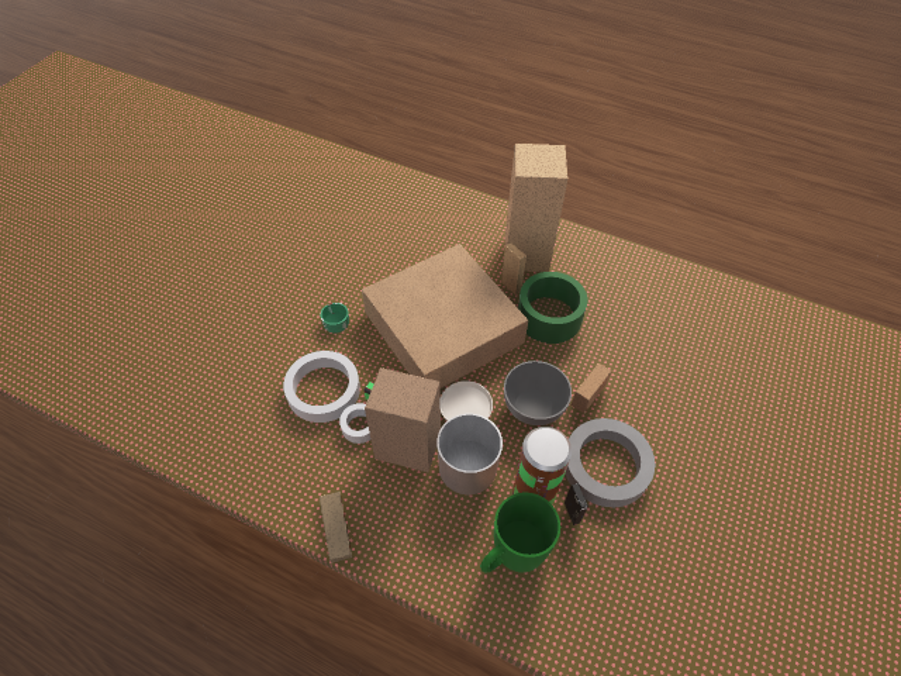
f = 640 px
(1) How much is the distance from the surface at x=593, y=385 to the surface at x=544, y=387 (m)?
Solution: 0.07 m
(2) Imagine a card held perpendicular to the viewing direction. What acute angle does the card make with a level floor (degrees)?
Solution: 36 degrees
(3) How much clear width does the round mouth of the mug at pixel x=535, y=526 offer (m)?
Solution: 0.07 m
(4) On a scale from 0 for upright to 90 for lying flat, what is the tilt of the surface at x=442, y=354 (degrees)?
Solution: 90 degrees
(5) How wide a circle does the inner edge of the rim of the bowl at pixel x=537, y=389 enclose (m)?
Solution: 0.08 m
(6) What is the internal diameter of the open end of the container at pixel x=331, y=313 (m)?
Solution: 0.04 m
